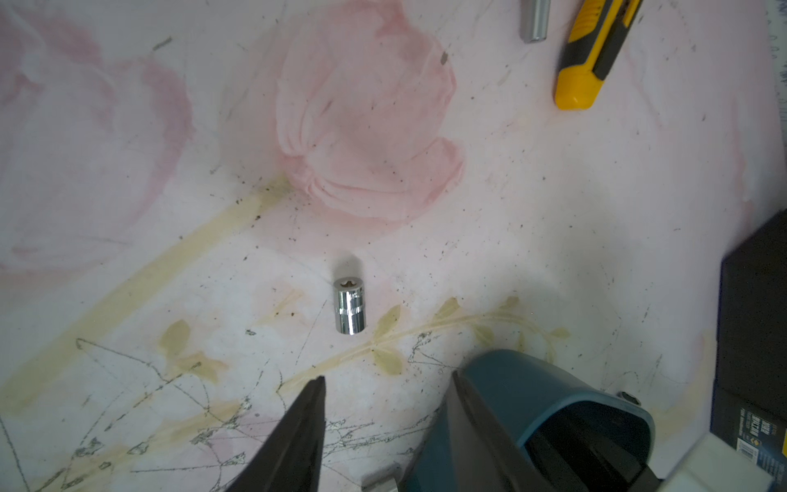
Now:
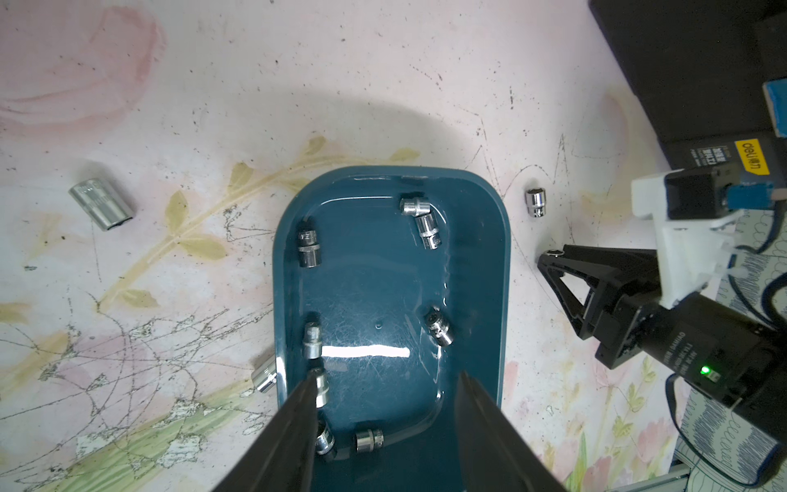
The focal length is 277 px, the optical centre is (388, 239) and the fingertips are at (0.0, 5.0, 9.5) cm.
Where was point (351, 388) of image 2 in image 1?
out of view
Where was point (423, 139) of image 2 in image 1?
[577, 324]
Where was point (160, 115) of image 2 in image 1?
[423, 236]
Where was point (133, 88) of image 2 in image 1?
[419, 207]
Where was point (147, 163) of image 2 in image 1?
[391, 273]
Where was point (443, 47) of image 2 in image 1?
[626, 257]
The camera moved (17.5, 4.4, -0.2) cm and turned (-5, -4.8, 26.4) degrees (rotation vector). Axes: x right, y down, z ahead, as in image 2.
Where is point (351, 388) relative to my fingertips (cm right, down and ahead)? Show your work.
Same point in image 1: out of view, so can't triangulate
Depth by eye ≈ 24.7 cm
Right of the camera ≈ -3.2 cm
Down from the camera ≈ 12.5 cm
Offset = (right, down, depth) − fingertips = (-3.2, 12.5, 24.7) − (0.0, 5.0, 9.5) = (-3.2, 7.5, 15.2) cm
Would the fingertips close on that exact spot? no
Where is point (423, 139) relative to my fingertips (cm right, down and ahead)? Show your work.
Same point in image 1: (577, 324)
Lens distortion: small
Without the rotation = (577, 324) rotated by (5, 4.8, -26.4) degrees = (625, 201)
Disparity in x = 625 − 423 = 202 px
Pixels from centre = 625 − 388 = 237 px
Depth = (focal length × move right − pixels from centre × move ahead) / disparity = (277 × 17.5 − 237 × (-0.2)) / 202 = (4847.5 − (-47.4)) / 202 = 4894.9 / 202 = 24.2 cm
Right of the camera ≈ 3.1 cm
Down from the camera ≈ -8.2 cm
Offset = (right, down, depth) − fingertips = (3.1, -8.2, 24.2) − (0.0, 5.0, 9.5) = (3.1, -13.2, 14.7) cm
Would the fingertips close on that exact spot? no
